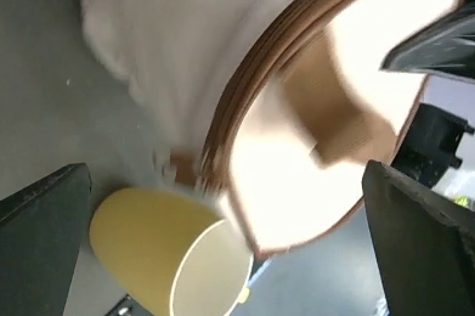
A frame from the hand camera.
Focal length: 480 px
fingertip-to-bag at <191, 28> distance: 8.0 centimetres
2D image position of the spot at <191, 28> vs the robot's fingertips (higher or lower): higher
